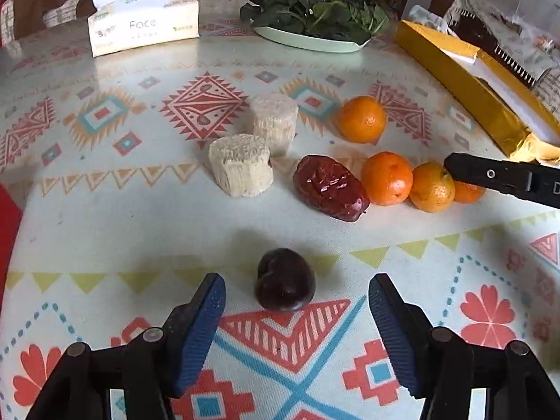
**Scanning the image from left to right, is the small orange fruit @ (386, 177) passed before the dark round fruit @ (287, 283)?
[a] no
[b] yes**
a

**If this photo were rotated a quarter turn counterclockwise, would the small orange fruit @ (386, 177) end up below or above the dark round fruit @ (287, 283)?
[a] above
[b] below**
a

